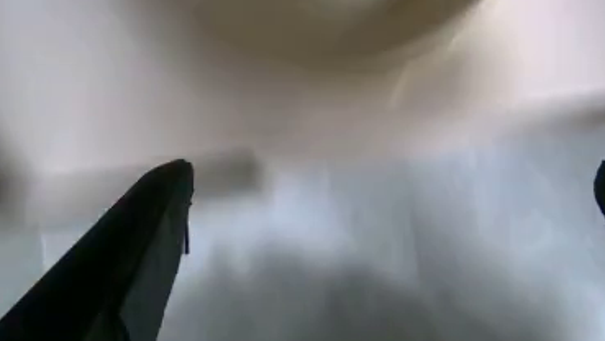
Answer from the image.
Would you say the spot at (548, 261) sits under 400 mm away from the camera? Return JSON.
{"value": false}
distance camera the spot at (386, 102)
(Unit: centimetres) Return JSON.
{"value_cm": 22.7}
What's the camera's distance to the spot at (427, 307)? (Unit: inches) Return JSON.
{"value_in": 25.2}
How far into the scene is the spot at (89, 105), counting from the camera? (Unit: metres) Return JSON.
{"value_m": 0.268}
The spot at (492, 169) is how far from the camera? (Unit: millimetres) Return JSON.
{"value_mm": 598}
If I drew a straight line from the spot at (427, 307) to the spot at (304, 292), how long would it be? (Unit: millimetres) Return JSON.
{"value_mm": 161}
